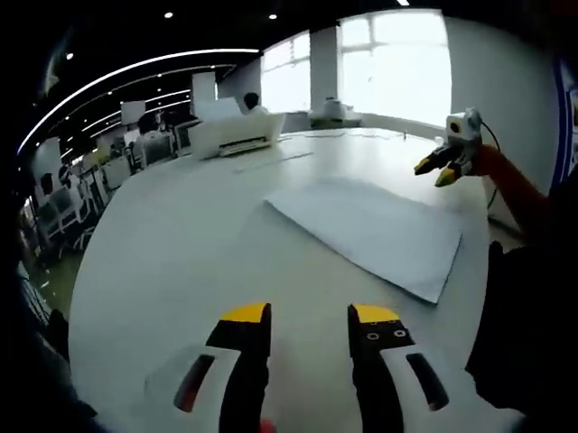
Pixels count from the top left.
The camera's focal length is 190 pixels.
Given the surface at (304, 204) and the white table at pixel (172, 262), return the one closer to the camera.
The white table at pixel (172, 262)
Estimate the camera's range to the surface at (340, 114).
89 inches
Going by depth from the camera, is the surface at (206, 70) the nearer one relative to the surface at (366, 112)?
No
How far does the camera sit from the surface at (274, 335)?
5 inches
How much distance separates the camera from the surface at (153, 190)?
17 inches
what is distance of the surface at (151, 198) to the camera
15 inches
